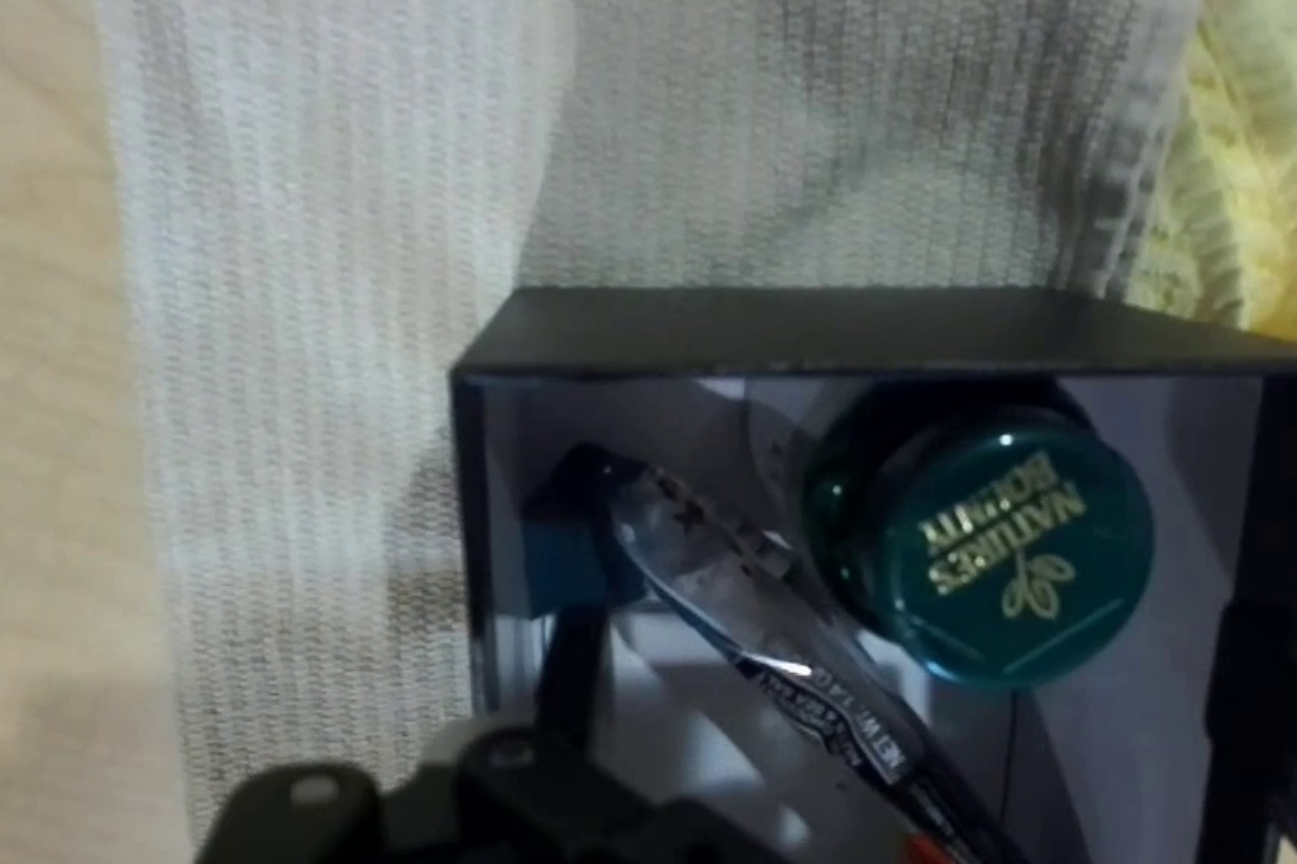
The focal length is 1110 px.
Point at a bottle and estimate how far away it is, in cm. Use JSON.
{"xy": [969, 520], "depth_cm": 14.9}
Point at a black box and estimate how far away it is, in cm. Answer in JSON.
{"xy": [1185, 375], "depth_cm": 15.1}
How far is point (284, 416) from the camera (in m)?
0.242
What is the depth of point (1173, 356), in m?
0.155
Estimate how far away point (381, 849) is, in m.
0.108
